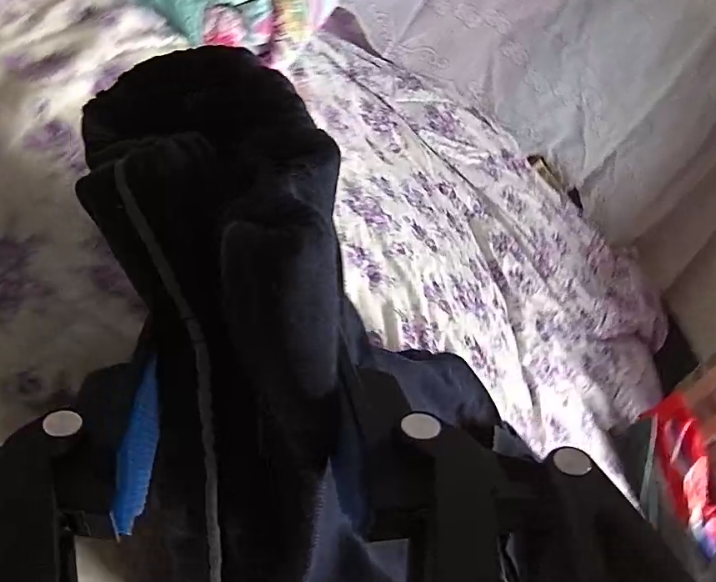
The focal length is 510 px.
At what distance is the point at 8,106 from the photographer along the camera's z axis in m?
0.210

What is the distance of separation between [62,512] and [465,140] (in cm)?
83.4

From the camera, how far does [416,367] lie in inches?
12.90

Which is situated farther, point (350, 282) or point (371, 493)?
point (350, 282)

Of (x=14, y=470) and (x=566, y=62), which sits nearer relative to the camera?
(x=14, y=470)

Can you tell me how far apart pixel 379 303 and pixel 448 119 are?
0.510 metres

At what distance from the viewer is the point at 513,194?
2.759ft

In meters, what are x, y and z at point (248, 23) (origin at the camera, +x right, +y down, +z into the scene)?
(-0.095, -0.250, 0.427)

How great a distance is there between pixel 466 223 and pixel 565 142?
311 millimetres

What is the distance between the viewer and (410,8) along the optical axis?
30.97 inches

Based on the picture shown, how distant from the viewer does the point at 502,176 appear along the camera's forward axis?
2.743ft

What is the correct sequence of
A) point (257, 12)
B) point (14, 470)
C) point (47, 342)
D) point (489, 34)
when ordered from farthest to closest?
point (489, 34), point (257, 12), point (47, 342), point (14, 470)

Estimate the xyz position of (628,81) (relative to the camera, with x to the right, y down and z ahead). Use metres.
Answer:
(0.530, -0.353, 0.813)

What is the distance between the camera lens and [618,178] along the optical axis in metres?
0.929

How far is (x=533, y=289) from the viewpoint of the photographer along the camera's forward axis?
774 millimetres

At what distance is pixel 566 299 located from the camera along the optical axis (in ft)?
2.832

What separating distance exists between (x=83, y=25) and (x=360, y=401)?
35.7 centimetres
